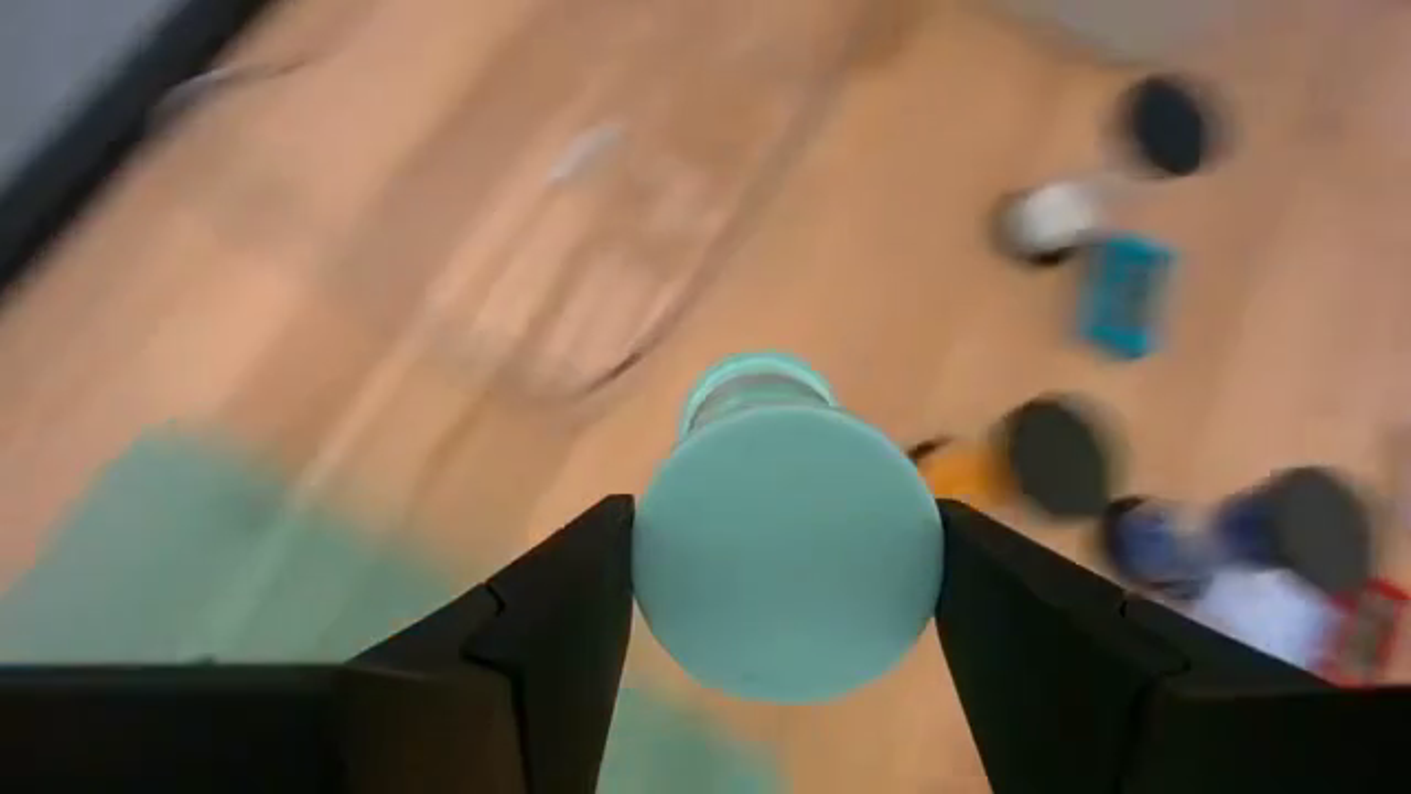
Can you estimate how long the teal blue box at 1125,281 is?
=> approx. 6.5 cm
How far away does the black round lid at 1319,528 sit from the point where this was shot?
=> approx. 25.7 cm
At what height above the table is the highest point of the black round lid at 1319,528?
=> approx. 9.9 cm
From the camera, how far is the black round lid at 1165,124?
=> approx. 41.8 cm
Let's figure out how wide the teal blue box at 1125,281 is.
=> approx. 4.1 cm
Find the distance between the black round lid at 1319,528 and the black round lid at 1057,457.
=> approx. 10.5 cm
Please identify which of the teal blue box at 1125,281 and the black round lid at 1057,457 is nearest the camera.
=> the black round lid
